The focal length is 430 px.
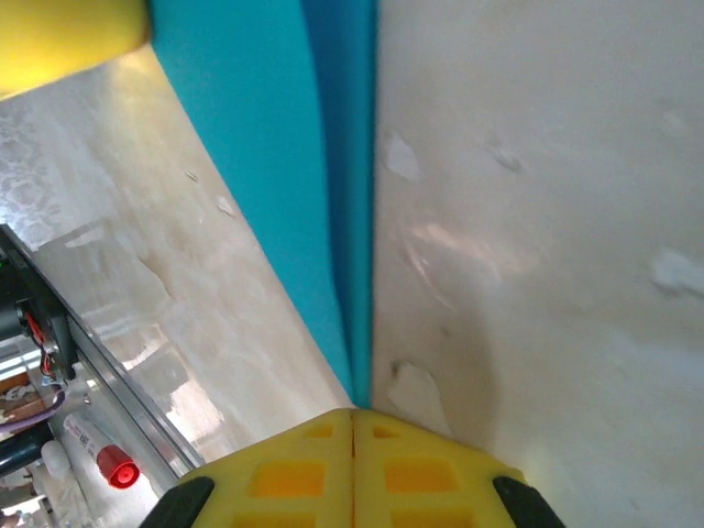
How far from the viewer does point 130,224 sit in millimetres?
156

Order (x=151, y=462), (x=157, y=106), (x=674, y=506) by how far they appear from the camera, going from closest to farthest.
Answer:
(x=674, y=506) < (x=157, y=106) < (x=151, y=462)

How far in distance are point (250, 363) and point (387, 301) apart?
0.06m

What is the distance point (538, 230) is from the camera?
5.4cm

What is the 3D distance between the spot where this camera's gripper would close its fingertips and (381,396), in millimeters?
13

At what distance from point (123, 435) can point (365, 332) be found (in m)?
0.27

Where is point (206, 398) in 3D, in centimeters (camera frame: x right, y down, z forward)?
(-5.3, 4.7, 15.6)

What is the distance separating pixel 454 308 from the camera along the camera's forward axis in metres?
0.07

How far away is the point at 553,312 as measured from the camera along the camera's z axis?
0.06 meters

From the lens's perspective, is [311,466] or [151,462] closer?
[311,466]

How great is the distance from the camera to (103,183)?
0.536ft

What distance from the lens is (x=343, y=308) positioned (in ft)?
0.28

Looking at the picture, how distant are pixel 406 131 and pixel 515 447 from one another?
51 millimetres

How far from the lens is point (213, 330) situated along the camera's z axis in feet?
0.43

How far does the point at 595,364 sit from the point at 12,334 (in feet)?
1.43

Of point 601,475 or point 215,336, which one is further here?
point 215,336

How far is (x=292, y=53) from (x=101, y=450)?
0.992ft

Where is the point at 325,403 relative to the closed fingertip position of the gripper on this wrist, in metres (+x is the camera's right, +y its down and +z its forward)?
(-0.007, -0.004, 0.008)

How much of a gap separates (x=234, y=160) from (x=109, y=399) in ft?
0.86

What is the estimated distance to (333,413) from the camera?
8.7 centimetres

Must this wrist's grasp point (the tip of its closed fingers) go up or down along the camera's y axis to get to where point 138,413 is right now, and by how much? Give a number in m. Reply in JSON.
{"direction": "down", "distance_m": 0.045}

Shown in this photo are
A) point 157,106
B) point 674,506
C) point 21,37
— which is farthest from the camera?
point 157,106

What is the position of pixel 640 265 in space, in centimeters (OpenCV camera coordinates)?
(3.2, 0.0, 4.7)

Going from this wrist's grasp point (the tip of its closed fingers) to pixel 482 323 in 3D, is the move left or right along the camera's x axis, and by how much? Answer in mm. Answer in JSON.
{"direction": "right", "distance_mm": 19}

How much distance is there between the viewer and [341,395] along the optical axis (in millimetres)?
96

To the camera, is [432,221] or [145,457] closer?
[432,221]

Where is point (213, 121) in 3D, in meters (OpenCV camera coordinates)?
(-0.031, -0.033, 0.097)
